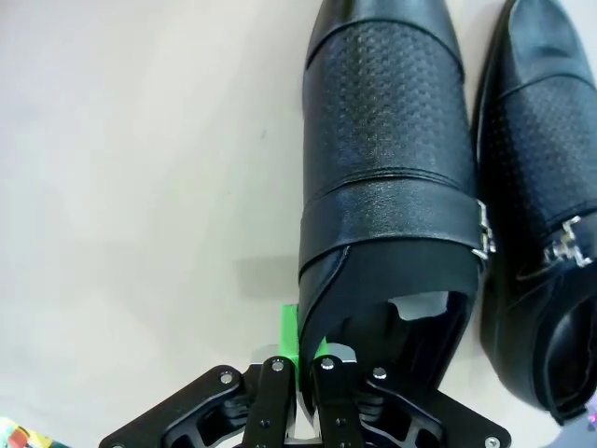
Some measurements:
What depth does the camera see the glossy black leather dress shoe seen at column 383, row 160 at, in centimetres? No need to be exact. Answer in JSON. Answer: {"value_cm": 11}
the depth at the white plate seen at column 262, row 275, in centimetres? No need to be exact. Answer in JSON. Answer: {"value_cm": null}
